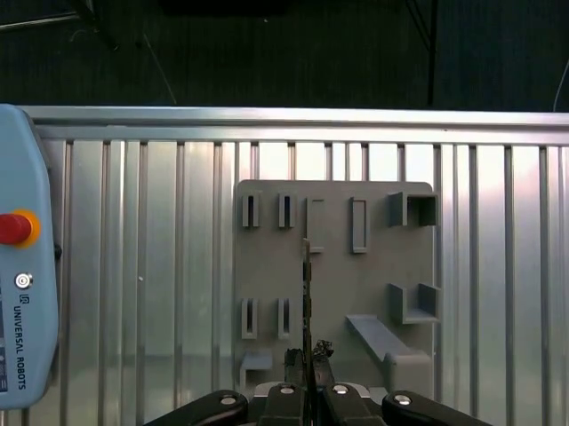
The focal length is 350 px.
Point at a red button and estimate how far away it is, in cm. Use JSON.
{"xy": [14, 225], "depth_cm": 31.3}
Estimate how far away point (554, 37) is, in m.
1.26
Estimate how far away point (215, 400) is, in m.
0.10
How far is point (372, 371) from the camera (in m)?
0.37
